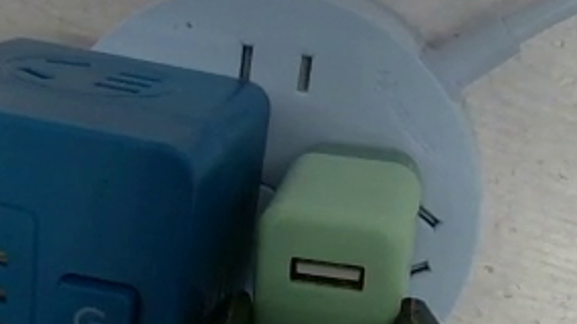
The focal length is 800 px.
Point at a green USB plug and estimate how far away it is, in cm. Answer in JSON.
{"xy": [339, 227], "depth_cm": 13.0}
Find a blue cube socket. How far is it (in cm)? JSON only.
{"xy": [37, 207], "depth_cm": 11.8}
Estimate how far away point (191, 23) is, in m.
0.16
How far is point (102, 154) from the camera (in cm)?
11.6
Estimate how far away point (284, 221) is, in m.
0.13
